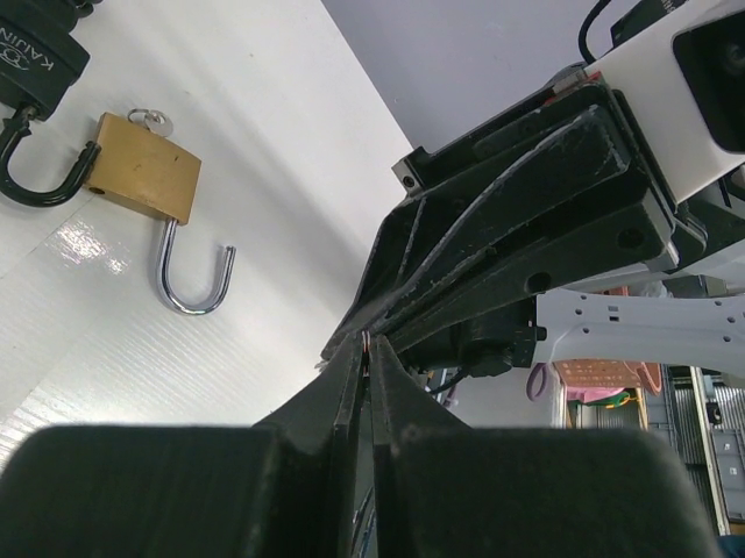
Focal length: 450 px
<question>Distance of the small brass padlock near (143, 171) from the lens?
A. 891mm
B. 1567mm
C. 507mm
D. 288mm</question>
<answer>D</answer>
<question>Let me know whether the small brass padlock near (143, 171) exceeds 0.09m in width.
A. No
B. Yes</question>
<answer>A</answer>
